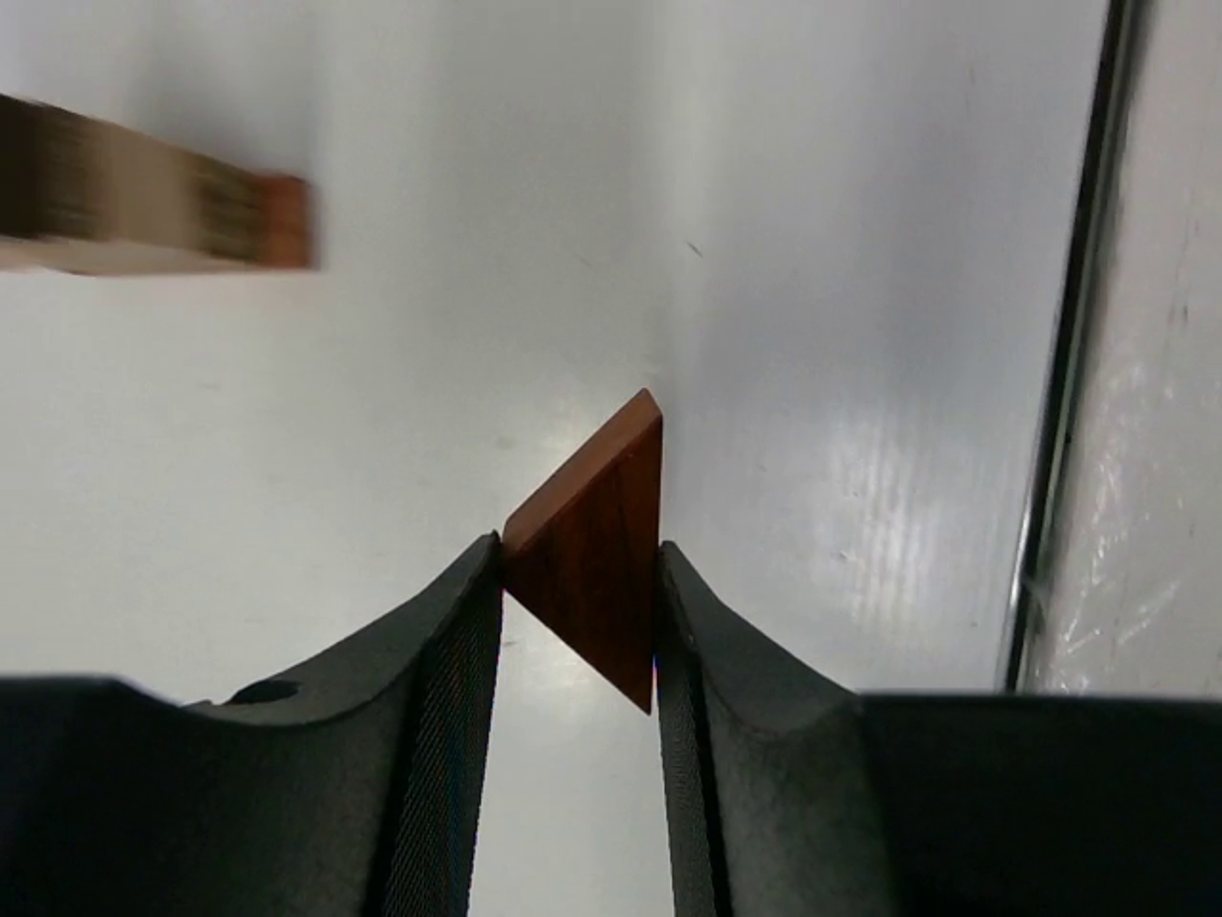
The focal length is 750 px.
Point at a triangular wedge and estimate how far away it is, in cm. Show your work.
Pixel: (596, 556)
Edge pixels: (500, 545), (657, 551)
Size in pixels = √((657 − 500)² + (551 − 545)²) = 157 px
Physical size ≈ 2.9 cm
Depth = focal length × physical size ÷ size in pixels = 750 × 2.9 ÷ 157 = 13.9 cm
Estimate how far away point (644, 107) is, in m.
0.24
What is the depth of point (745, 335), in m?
0.24
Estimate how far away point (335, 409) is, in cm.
27.0
